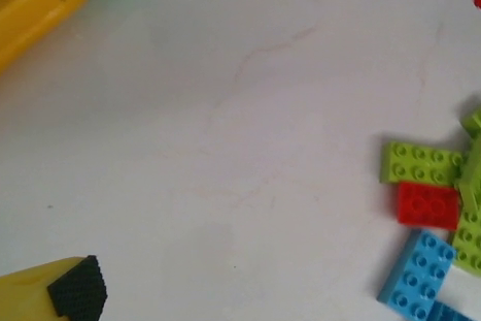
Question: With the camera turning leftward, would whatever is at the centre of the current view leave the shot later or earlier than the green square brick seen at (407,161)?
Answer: later

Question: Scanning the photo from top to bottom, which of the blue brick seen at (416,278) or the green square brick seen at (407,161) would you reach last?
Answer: the blue brick

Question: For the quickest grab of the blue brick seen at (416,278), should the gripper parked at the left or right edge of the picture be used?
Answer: right

